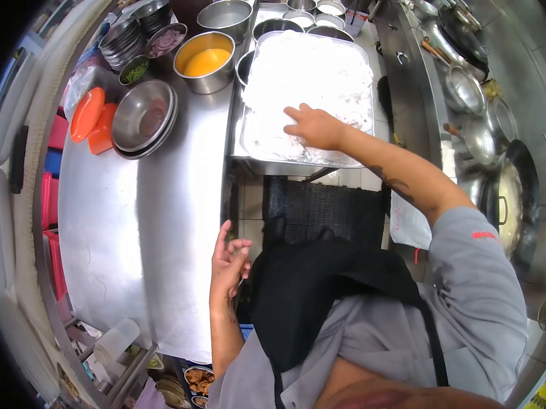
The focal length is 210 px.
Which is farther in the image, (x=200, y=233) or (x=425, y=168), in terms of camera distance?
(x=200, y=233)

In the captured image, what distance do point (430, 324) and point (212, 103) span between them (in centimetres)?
69.3

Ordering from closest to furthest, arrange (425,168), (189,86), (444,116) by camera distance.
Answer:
(425,168) < (189,86) < (444,116)

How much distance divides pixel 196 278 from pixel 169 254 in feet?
0.338

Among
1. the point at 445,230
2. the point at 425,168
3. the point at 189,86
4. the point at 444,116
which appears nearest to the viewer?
the point at 445,230

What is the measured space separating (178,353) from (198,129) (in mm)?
735

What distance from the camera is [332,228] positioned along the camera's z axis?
4.462ft

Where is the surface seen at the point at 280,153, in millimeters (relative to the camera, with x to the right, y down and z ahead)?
(17, -126, 514)

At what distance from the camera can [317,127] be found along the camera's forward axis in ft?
1.357

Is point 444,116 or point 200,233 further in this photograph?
point 444,116

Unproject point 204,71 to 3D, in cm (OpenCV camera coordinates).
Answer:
(-21.7, -40.1, 51.7)

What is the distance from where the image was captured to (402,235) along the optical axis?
95.4cm

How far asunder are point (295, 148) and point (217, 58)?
14.98 inches

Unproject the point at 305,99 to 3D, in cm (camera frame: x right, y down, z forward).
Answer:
(7.3, -25.3, 45.2)

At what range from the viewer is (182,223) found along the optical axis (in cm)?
53.9

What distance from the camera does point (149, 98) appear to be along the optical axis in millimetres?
490

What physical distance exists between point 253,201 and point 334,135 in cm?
103.1

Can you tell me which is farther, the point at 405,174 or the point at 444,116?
the point at 444,116

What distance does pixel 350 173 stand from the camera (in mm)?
1433

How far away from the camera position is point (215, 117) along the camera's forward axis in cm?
55.5

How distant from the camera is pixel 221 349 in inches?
13.71

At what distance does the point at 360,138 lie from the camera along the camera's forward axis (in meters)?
0.363

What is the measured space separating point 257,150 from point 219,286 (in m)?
0.340
